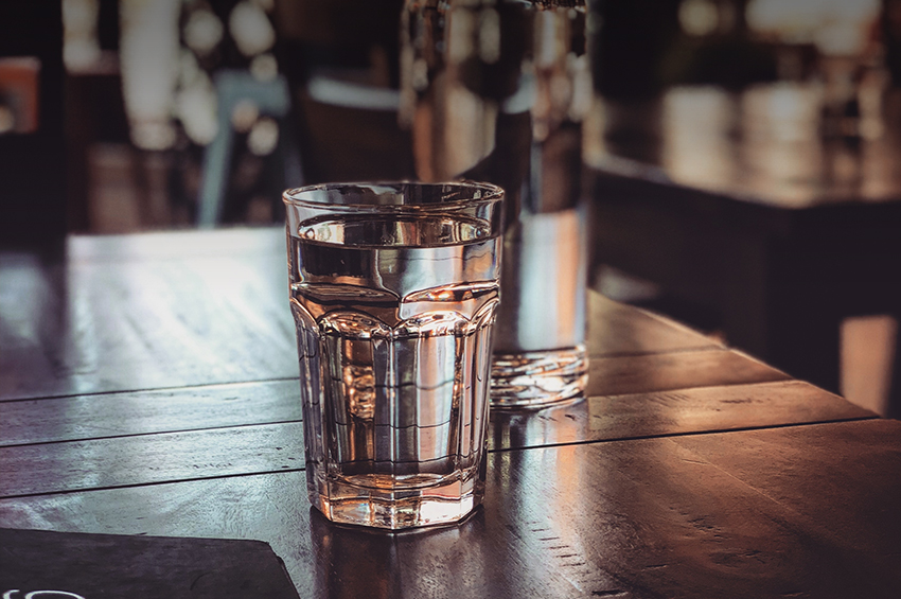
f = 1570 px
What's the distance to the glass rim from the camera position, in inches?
Roughly 23.9 inches from the viewpoint.
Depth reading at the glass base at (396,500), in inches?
22.2 inches from the camera.
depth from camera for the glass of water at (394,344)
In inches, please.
22.6 inches.
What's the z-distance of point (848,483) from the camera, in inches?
23.9 inches from the camera.
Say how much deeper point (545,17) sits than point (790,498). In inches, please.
Roughly 4.0 inches.
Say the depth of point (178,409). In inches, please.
Looks like 28.1 inches.
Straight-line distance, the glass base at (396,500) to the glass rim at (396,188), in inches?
They're about 4.8 inches apart.
